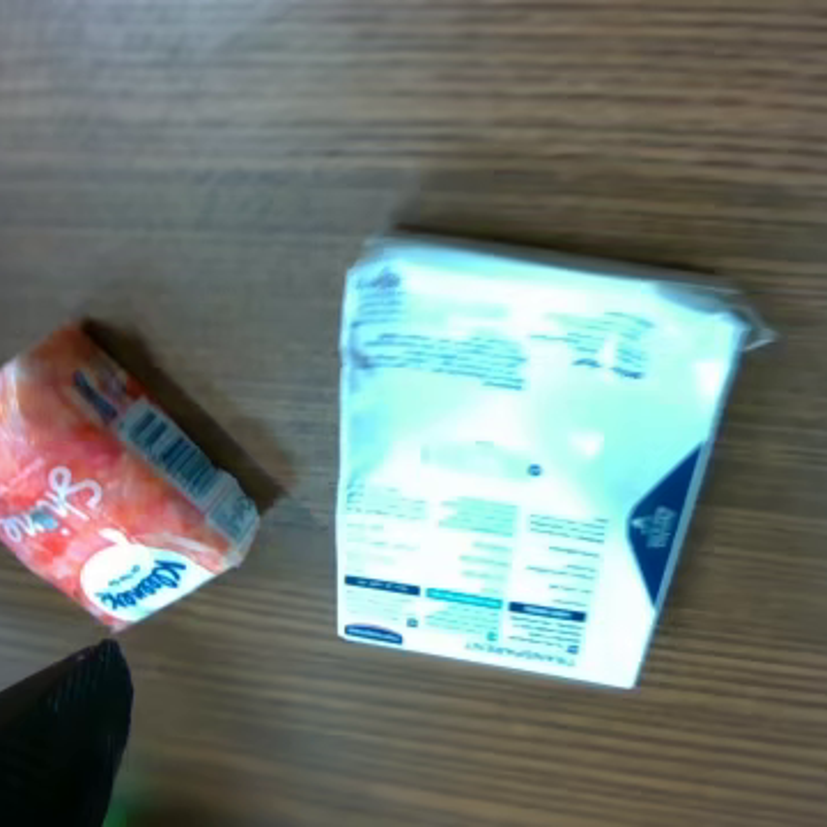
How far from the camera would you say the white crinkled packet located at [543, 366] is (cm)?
14.9 centimetres

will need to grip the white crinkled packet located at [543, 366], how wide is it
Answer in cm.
7.9 centimetres

